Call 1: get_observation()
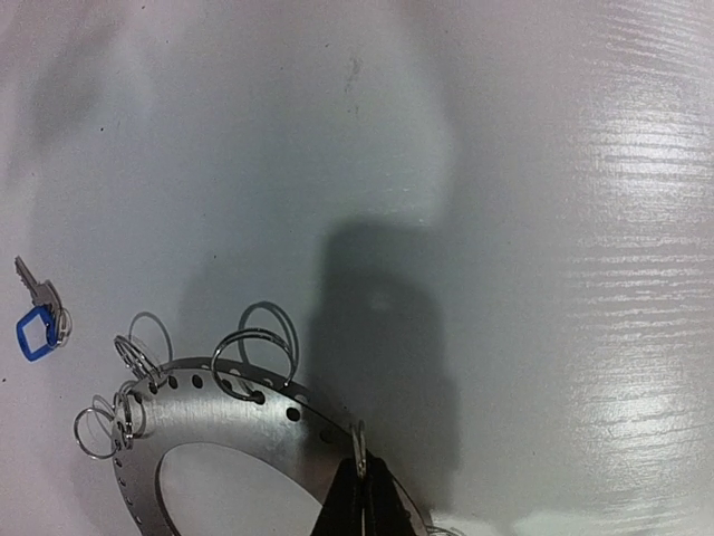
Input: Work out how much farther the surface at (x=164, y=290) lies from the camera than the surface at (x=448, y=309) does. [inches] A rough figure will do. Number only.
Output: 1
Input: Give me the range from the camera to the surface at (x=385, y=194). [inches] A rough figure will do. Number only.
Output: 4
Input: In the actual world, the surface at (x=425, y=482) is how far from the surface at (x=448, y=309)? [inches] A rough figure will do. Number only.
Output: 2
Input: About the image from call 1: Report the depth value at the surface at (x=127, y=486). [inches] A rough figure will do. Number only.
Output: 5
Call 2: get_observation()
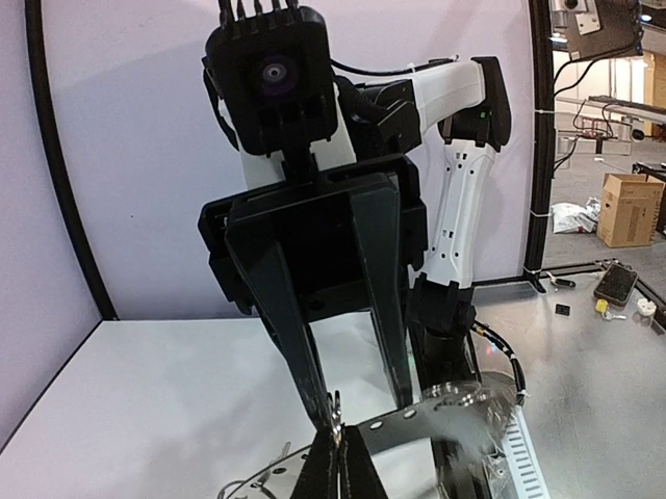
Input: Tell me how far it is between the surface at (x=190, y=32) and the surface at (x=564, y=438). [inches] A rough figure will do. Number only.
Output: 34
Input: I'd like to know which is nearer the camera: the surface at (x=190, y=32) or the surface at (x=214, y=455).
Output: surface at (x=214, y=455)
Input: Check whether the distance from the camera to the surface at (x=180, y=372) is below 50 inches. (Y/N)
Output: Y.
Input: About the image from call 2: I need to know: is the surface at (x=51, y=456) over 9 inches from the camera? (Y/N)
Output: Y.
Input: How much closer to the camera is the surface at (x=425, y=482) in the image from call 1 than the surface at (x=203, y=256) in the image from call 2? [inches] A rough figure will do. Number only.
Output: 25
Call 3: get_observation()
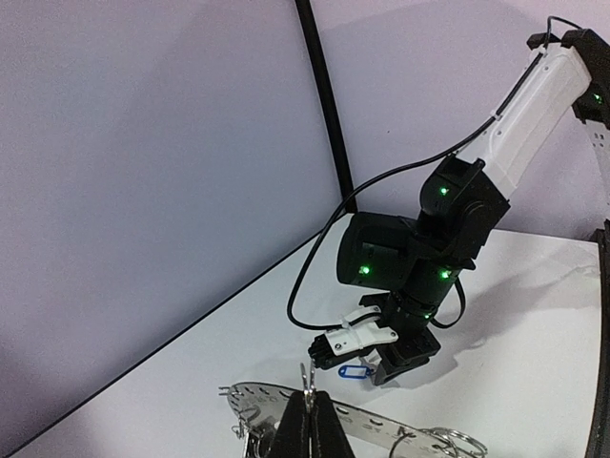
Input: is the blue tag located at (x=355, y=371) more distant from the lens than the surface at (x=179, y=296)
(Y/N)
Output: N.
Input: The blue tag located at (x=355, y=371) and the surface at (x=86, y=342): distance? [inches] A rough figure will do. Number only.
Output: 20
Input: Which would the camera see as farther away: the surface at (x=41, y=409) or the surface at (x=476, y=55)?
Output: surface at (x=476, y=55)
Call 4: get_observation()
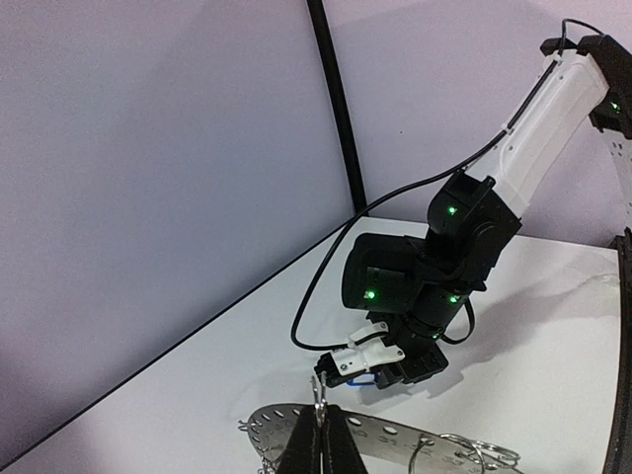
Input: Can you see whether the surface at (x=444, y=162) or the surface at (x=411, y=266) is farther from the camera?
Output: surface at (x=444, y=162)
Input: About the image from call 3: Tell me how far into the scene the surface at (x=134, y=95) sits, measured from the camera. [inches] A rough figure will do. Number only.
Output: 21
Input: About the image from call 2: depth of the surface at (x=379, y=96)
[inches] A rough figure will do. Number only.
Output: 9
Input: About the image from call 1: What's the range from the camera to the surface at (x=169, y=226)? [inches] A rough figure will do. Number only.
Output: 4
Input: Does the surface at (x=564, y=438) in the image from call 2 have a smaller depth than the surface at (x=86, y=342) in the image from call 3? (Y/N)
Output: Y.
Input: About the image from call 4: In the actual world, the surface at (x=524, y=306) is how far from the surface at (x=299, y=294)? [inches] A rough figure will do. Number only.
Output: 17
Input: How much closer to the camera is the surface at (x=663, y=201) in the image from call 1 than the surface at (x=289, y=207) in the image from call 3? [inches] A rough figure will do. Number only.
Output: 31
